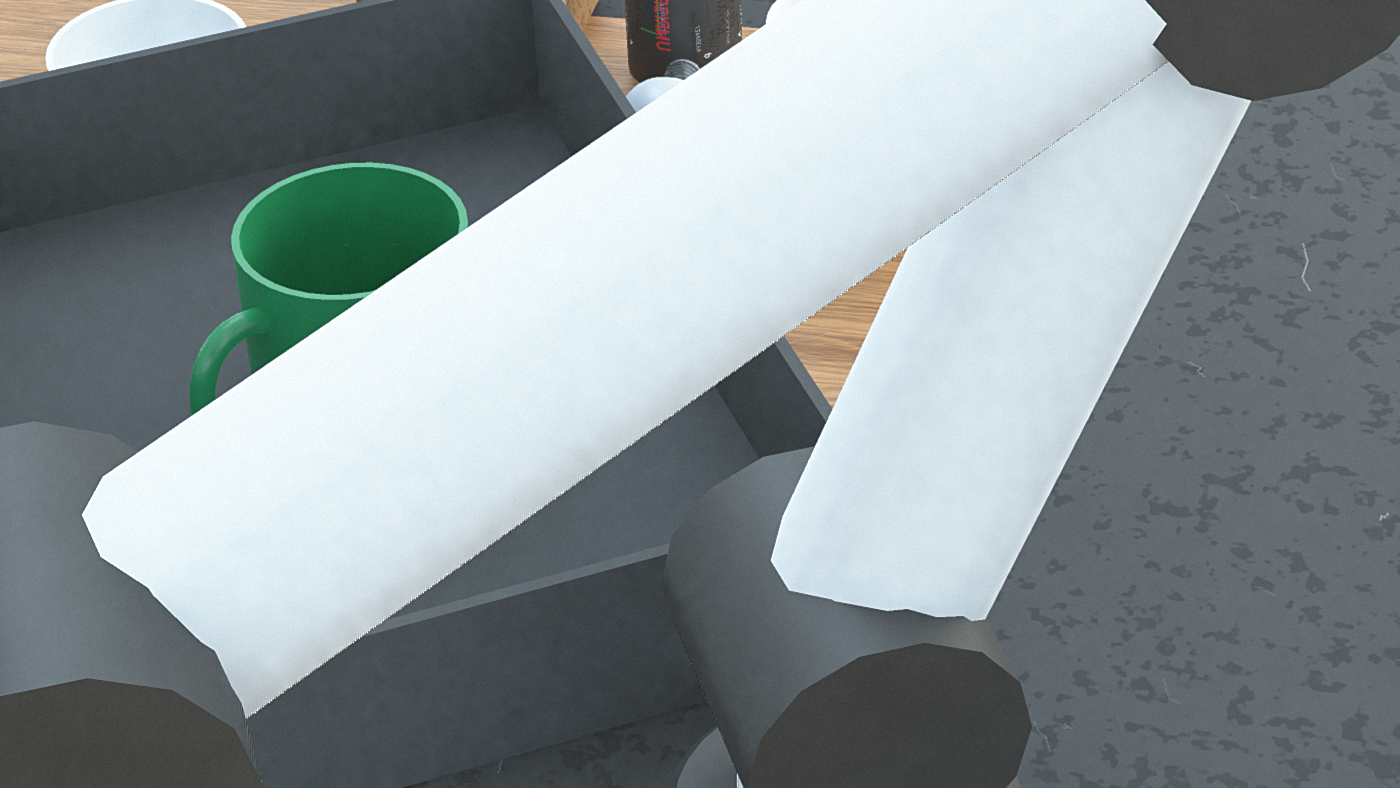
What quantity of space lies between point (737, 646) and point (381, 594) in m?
0.228

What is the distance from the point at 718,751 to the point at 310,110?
1.491 feet

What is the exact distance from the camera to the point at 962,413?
100.4 cm

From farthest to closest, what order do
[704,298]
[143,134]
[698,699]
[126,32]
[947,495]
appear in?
[126,32], [143,134], [698,699], [947,495], [704,298]

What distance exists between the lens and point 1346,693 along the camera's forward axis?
1.218m

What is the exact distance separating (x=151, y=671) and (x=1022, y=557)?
54.7 cm

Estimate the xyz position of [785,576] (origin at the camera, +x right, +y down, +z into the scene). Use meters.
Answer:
(0.027, 0.057, 1.059)

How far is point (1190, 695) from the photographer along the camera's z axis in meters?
1.220

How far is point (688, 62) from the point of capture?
1515 mm

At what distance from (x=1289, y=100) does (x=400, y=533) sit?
77.8 centimetres

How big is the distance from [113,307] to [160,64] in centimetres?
11.0

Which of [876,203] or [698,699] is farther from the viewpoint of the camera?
[698,699]

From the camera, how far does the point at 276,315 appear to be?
1.274 metres

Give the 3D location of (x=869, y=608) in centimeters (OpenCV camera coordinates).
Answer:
(5.2, 6.6, 104.1)

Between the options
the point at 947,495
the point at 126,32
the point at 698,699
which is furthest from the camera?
the point at 126,32

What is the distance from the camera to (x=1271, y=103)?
1522 millimetres

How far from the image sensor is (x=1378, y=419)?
4.400 ft

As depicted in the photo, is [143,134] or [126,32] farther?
[126,32]

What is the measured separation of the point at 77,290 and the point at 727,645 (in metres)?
0.478

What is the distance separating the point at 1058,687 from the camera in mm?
1226

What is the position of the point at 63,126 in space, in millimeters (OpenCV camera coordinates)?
(-275, -116, 1452)

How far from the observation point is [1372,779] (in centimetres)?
118.3

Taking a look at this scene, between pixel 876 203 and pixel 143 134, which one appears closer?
pixel 876 203
